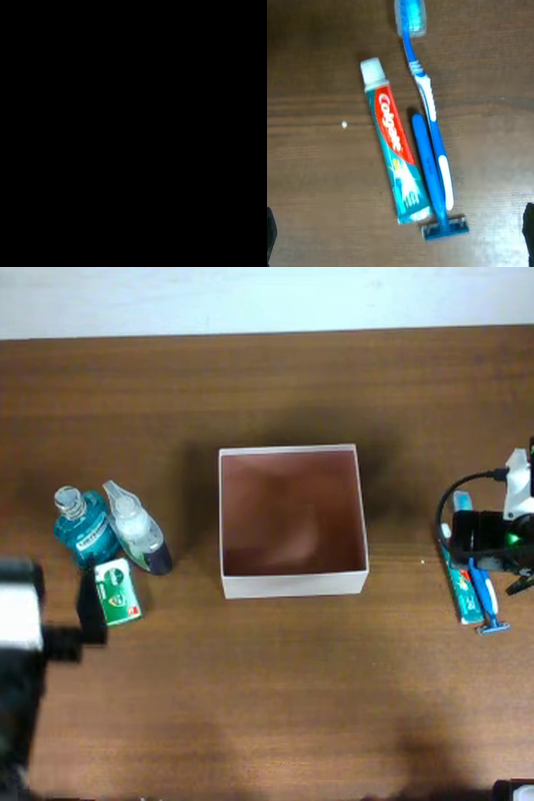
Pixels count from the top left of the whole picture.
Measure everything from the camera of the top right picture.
Prompt: vertical gripper-frame offset to the toothbrush seen at (426,97)? [centimetres] Tell me briefly.
Response: About 1.5 cm up.

Prompt: What's the sideways correction so the jaws line up with the toothbrush seen at (426,97)? [centimetres] Reply in plain English.
Response: 2.9 cm right to line up with the toothbrush seen at (426,97).

Prompt: What is the fingertip distance to the toothpaste tube seen at (392,149)? [centimetres] Answer in a sentence.
Response: Distance is 10.8 cm.

Prompt: Estimate the left/right move needed to align the gripper with the blue razor seen at (433,193). [centimetres] Tell me briefly.
Response: Roughly 3.7 cm right.

Prompt: Find the depth of the blue razor seen at (433,193). [centimetres] Tell me briefly.
Response: About 20.8 cm.

